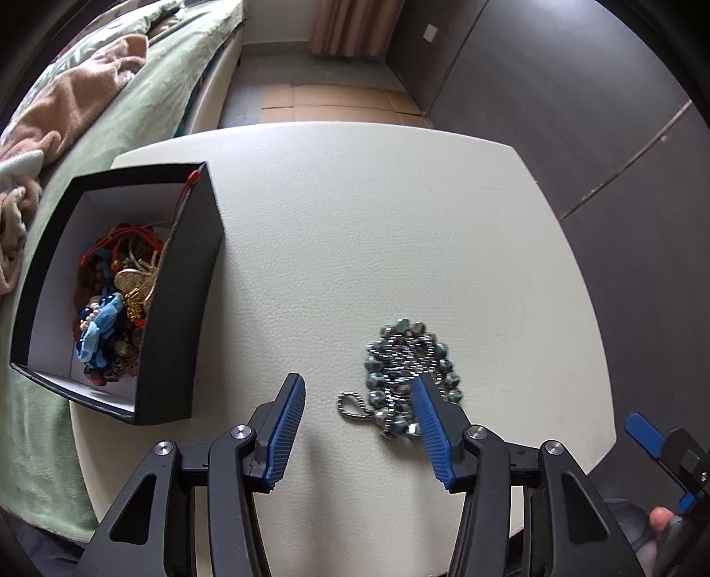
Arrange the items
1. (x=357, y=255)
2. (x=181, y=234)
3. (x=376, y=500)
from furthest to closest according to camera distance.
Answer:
(x=357, y=255)
(x=376, y=500)
(x=181, y=234)

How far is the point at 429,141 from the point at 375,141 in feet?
0.188

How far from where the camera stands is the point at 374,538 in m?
0.112

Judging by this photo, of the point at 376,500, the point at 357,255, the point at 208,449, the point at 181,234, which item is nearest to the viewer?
the point at 208,449

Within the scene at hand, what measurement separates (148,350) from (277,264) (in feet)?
0.301

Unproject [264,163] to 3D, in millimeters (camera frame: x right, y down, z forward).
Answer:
(-69, -107, 174)

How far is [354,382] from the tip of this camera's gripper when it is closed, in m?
0.012

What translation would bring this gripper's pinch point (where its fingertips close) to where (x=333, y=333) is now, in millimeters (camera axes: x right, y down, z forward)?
(-13, -21, 17)

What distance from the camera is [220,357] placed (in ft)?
0.427

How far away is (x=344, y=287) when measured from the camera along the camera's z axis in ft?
0.515

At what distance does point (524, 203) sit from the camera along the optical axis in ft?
0.720

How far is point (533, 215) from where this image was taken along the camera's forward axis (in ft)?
0.711

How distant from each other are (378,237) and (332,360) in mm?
83

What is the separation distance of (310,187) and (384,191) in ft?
0.175

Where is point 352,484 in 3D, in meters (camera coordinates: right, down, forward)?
(-0.002, 0.093, 0.123)

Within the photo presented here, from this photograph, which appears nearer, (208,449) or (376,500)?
(208,449)

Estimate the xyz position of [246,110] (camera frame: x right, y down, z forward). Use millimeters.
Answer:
(-425, -759, 780)

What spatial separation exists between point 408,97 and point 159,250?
1353mm

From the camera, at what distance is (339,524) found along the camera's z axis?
4.44 inches

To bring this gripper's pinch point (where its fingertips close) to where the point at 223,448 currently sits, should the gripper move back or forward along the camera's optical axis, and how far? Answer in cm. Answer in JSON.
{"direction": "back", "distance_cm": 6.1}

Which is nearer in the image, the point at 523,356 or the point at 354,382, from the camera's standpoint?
the point at 354,382

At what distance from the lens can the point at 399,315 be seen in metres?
0.158

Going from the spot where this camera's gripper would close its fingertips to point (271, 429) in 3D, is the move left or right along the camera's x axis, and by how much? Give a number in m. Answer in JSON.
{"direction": "left", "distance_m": 0.028}

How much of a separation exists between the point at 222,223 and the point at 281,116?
939 millimetres

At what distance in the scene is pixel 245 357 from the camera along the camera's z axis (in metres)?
0.133

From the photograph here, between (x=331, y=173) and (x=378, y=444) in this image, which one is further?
(x=331, y=173)

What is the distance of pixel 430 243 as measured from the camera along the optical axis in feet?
0.587
